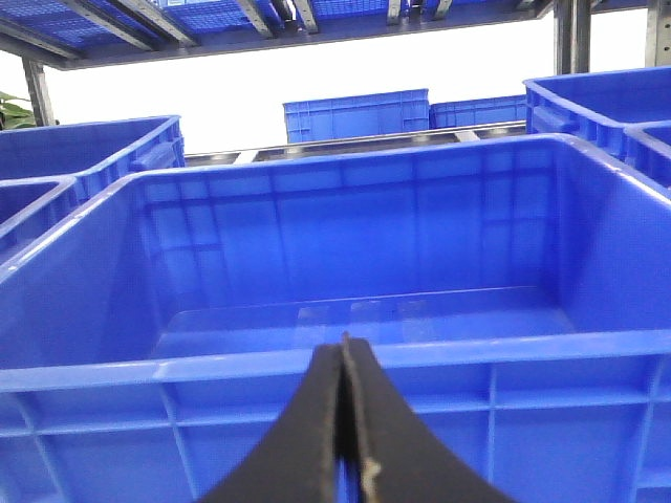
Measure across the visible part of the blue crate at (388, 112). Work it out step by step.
True size: about 41.5 cm
Edges: (286, 123), (428, 108)
Size in pixels = sqrt((428 - 286)^2 + (123 - 108)^2) = 143 px
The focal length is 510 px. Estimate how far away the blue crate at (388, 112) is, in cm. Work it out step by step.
Depth = focal length * true size / size in pixels = 510 * 41.5 / 143 = 148.0 cm
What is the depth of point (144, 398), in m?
0.226
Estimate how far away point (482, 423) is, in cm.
22.4
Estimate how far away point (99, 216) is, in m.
0.437
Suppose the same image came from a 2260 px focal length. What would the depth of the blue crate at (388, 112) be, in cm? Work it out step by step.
Depth = focal length * true size / size in pixels = 2260 * 41.5 / 143 = 655.9 cm
